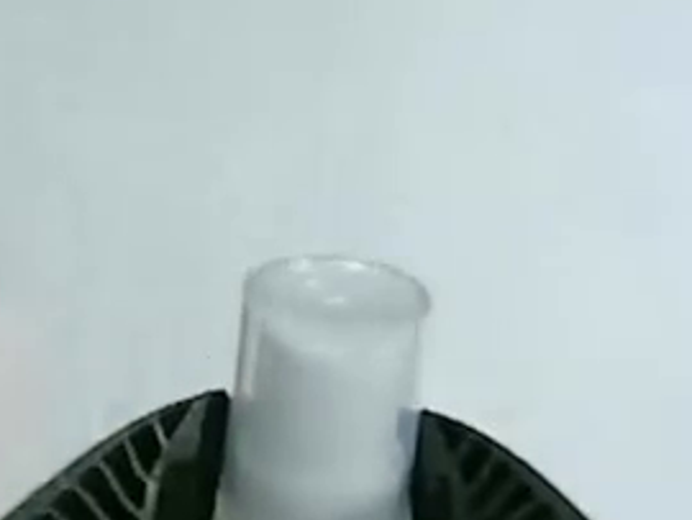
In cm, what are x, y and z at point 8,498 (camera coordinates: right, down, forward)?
(-10.1, 7.2, 34.8)

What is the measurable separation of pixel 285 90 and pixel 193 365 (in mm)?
113

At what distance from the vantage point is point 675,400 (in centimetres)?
41.6

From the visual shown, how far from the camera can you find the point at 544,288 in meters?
0.42

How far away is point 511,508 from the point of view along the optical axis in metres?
0.12

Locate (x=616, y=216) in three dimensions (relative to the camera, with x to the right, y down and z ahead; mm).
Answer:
(103, -17, 440)

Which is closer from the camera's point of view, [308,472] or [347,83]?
[308,472]

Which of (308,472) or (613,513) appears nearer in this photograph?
(308,472)

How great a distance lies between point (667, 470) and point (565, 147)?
0.419ft

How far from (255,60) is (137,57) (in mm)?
43

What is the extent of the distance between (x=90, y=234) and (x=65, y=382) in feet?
0.17

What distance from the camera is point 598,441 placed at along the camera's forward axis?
0.40 meters

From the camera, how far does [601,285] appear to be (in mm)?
427

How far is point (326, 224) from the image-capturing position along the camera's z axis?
1.344 feet

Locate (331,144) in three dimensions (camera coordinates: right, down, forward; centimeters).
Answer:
(-0.5, -4.2, 42.3)

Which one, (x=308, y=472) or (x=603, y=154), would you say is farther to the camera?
(x=603, y=154)

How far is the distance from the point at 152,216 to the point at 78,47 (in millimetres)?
71

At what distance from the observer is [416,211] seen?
0.42 m

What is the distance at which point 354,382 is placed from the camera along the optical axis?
0.12 meters

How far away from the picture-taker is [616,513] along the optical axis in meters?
0.39

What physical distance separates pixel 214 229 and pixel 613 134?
0.17 meters
